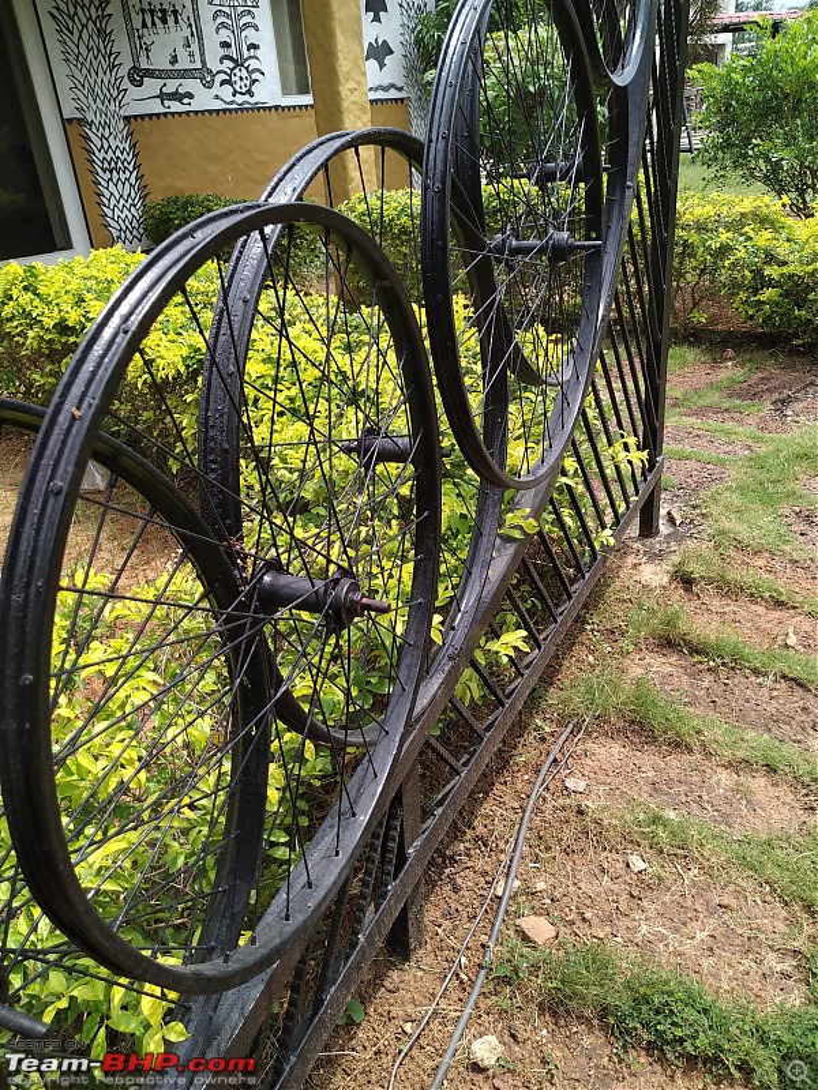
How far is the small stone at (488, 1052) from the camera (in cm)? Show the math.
Opposite edges: (468, 1053), (504, 1053)
True span ≈ 7.7 cm
Apparent span = 504 − 468 = 36 px
Focal length ≈ 840 px
Distance from the camera = focal length × true span ÷ apparent span = 840 × 7.7 ÷ 36 = 179.7 cm
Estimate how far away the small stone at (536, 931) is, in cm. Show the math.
Opposite edges: (516, 930), (557, 930)
True span ≈ 9.9 cm
Apparent span = 557 − 516 = 41 px
Distance from the camera = focal length × true span ÷ apparent span = 840 × 9.9 ÷ 41 = 202.8 cm
